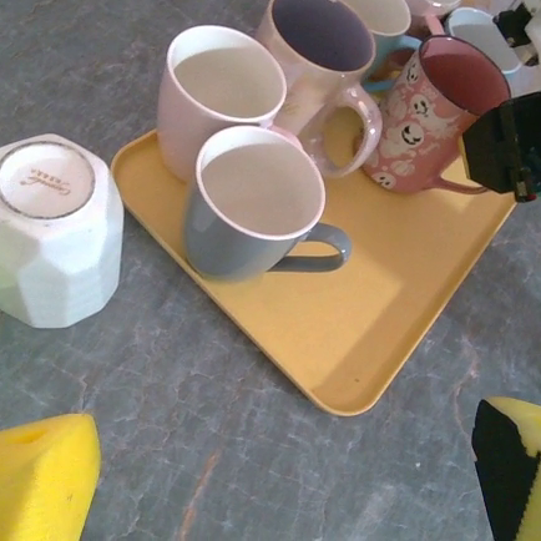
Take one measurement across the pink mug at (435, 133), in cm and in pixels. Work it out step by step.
Physical span ~ 12.9 cm
Edge pixels: (422, 190), (459, 40)
Span in pixels = sqrt((459 - 422)**2 + (190 - 40)**2) = 154 px
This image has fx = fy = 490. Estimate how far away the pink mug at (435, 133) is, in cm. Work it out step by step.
Depth = focal length * physical span / span in pixels = 490 * 12.9 / 154 = 41.0 cm
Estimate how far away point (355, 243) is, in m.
0.427
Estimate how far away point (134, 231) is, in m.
0.365
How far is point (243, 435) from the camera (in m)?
0.327
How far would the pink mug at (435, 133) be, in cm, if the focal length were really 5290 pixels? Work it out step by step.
Depth = focal length * physical span / span in pixels = 5290 * 12.9 / 154 = 443.1 cm
